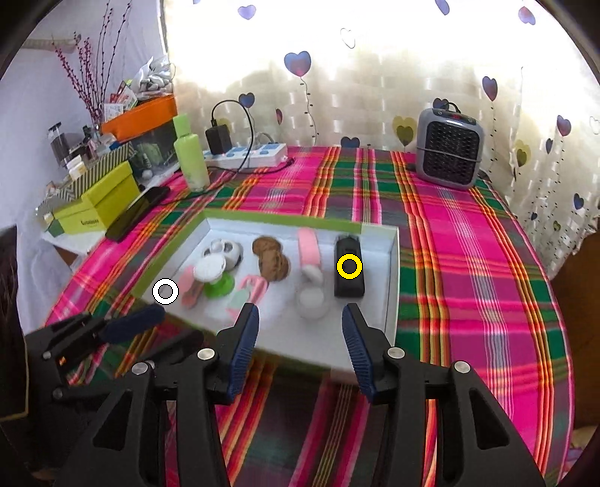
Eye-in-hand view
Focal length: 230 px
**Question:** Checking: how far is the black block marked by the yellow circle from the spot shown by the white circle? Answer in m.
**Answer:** approx. 0.200 meters

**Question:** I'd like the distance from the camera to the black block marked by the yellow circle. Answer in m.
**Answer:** approx. 0.203 meters

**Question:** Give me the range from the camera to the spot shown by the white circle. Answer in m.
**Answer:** approx. 0.229 meters

